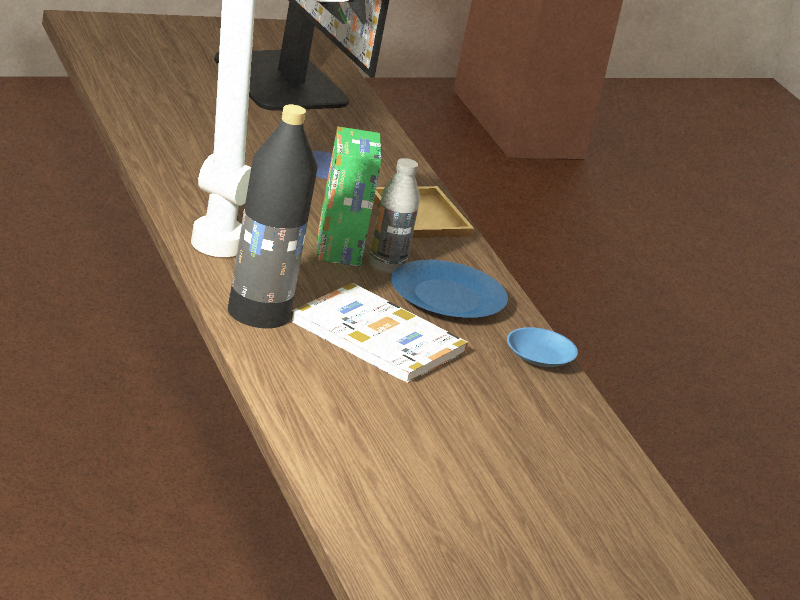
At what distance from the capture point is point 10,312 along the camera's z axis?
16.302ft

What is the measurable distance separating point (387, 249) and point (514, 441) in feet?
1.52

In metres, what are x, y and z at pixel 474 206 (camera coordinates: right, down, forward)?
(0.180, -0.226, 5.830)

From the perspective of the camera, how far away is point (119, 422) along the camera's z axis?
183.83 inches

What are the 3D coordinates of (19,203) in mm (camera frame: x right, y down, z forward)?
(-852, -216, 5408)

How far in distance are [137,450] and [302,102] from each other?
36.19 inches

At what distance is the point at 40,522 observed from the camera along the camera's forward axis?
4323 millimetres

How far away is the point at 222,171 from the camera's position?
3420 mm

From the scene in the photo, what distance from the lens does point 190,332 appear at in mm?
5032

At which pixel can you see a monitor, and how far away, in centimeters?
(294, 65), 404.4 centimeters

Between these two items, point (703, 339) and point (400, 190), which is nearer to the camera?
point (400, 190)

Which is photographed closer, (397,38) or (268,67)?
(268,67)

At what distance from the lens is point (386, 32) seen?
637.6cm

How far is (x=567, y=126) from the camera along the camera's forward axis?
6127 mm

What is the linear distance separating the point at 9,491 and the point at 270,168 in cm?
140.2

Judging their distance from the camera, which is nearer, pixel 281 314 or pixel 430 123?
pixel 281 314

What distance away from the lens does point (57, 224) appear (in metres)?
5.35

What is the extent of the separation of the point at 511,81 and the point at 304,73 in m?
2.09
